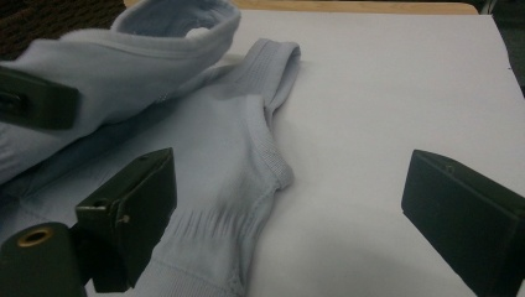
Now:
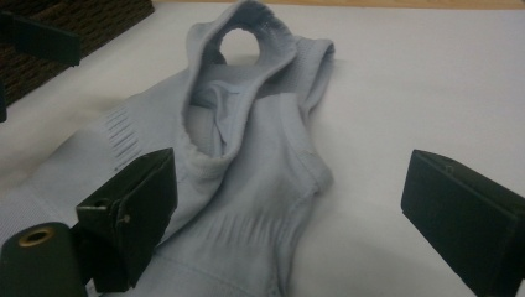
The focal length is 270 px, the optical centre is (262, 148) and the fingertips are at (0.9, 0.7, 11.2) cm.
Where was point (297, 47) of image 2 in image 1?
[265, 49]
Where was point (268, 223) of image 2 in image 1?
[231, 218]
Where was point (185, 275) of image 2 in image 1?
[152, 268]
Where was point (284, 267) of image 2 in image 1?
[246, 259]
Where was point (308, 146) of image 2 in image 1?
[272, 146]
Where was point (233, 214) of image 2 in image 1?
[199, 210]
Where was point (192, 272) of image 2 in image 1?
[159, 266]
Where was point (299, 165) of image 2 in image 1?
[262, 164]
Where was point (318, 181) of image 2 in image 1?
[280, 178]
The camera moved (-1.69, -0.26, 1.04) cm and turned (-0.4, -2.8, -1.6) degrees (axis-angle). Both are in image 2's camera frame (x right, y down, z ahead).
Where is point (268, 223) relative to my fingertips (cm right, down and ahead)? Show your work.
Same point in image 1: (231, 218)
Lens distortion: small
With the camera's turn undone = (231, 218) rotated by (0.4, 2.8, 1.6) degrees = (242, 215)
Shift in x = 242 - 268 = -26 px
Pixels from centre = 242 - 262 = -20 px
Depth = (focal length * move right - pixels from centre * move ahead) / shift = (270 * (-1.69) - (-20) * 1.04) / (-26) = (-456.3 - (-20.8)) / (-26) = -435.5 / (-26) = 16.8 cm
Right of the camera = (x - centre x) * depth / focal length = (268 - 262) * 16.8 / 270 = 0.4 cm
Down from the camera = (y - centre y) * depth / focal length = (223 - 148) * 16.8 / 270 = 4.7 cm
Offset = (right, down, depth) - fingertips = (0.4, 4.7, 16.8) - (0.9, 0.7, 11.2) = (-0.5, 4.0, 5.6) cm
Between the fingers? no
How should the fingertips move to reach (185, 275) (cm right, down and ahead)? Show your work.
Same point in image 1: (152, 268)
Lens distortion: small
With the camera's turn undone = (152, 268) rotated by (0.4, 2.8, 1.6) degrees = (164, 261)
Shift in x = 164 - 185 = -21 px
Pixels from centre = 164 - 262 = -98 px
Depth = (focal length * move right - pixels from centre * move ahead) / shift = (270 * (-1.69) - (-98) * 1.04) / (-21) = (-456.3 - (-101.92)) / (-21) = -354.38 / (-21) = 16.9 cm
Right of the camera = (x - centre x) * depth / focal length = (185 - 262) * 16.9 / 270 = -4.8 cm
Down from the camera = (y - centre y) * depth / focal length = (275 - 148) * 16.9 / 270 = 7.9 cm
Offset = (right, down, depth) - fingertips = (-4.8, 7.9, 16.9) - (0.9, 0.7, 11.2) = (-5.7, 7.2, 5.7) cm
Between the fingers? no
